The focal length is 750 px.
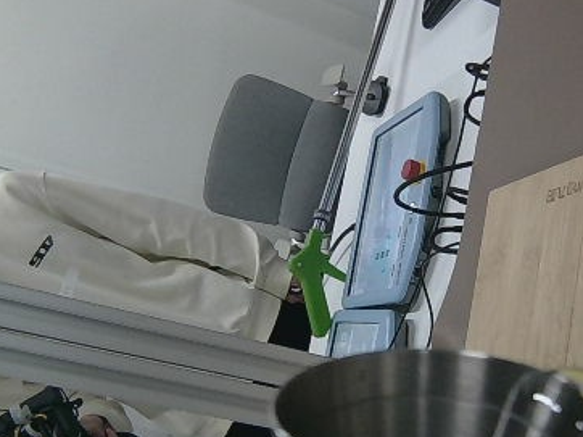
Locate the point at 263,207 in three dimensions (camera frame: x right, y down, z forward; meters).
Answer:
(-0.087, -0.035, 2.360)

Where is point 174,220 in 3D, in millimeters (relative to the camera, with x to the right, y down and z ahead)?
(-236, 4, 1551)

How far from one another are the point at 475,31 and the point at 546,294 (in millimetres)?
612

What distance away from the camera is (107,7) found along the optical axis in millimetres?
2647

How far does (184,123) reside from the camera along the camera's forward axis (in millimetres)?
2663

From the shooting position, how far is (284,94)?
7.685 feet

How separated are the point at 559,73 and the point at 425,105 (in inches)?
17.30

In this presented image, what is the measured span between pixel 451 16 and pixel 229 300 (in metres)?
0.712

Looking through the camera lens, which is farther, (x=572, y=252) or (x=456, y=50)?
(x=456, y=50)

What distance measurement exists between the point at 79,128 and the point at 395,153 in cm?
169.6

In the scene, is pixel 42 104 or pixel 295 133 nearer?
pixel 295 133

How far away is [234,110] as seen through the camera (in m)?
2.312

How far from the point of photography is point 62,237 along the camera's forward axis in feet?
4.950

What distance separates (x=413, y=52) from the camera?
48.81 inches

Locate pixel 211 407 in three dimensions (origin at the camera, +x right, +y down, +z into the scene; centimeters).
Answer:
(-5.9, 14.0, 55.7)

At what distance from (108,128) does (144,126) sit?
0.116 m

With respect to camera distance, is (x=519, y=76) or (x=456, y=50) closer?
(x=519, y=76)

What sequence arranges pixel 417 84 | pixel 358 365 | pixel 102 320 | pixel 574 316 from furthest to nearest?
pixel 417 84 > pixel 102 320 > pixel 574 316 > pixel 358 365

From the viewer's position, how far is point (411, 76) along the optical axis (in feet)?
3.992

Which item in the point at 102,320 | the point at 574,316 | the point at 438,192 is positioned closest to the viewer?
the point at 574,316

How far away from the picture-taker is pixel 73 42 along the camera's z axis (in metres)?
2.599

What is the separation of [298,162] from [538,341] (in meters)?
1.854

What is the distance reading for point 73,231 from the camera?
4.998 ft
